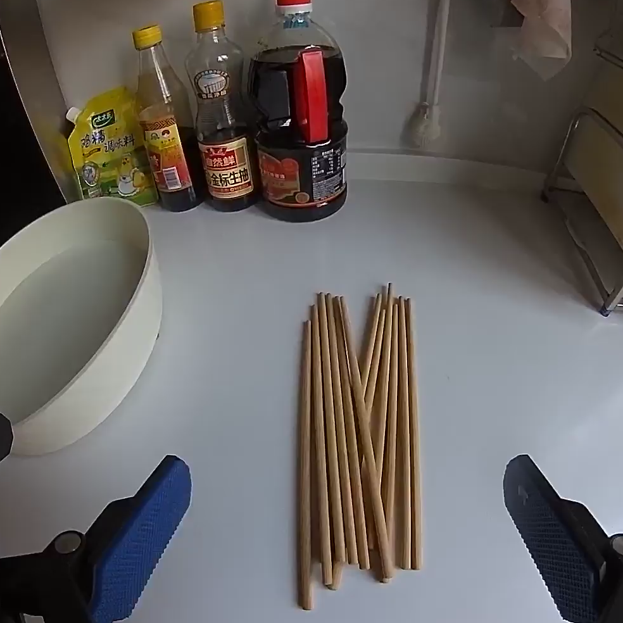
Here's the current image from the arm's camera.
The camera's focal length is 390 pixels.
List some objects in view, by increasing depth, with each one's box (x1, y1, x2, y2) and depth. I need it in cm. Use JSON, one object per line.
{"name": "wooden chopstick", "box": [298, 320, 313, 610], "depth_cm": 24.1}
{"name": "wooden chopstick", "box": [394, 308, 412, 569], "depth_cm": 24.9}
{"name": "wooden chopstick", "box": [318, 293, 347, 562], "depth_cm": 25.6}
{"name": "wooden chopstick", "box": [341, 301, 394, 581], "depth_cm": 25.8}
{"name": "wooden chopstick", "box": [381, 299, 400, 543], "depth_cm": 27.4}
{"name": "glass soy sauce bottle", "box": [186, 0, 261, 211], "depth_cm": 28.2}
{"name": "glass soy sauce bottle", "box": [132, 25, 205, 211], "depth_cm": 32.8}
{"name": "yellow seasoning pouch", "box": [68, 87, 158, 206], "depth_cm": 39.7}

